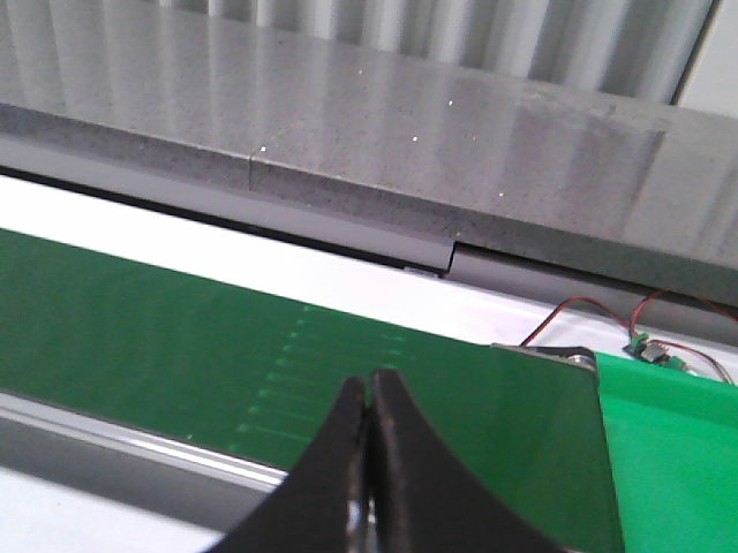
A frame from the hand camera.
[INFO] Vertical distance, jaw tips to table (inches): 9.9
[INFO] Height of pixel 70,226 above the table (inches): 0.0
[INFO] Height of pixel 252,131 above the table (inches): 3.6
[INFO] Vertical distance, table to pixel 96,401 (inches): 2.7
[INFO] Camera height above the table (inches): 13.4
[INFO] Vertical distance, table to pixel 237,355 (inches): 2.7
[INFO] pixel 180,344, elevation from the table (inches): 2.7
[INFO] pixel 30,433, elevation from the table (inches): 1.6
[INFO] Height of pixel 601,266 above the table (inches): 2.5
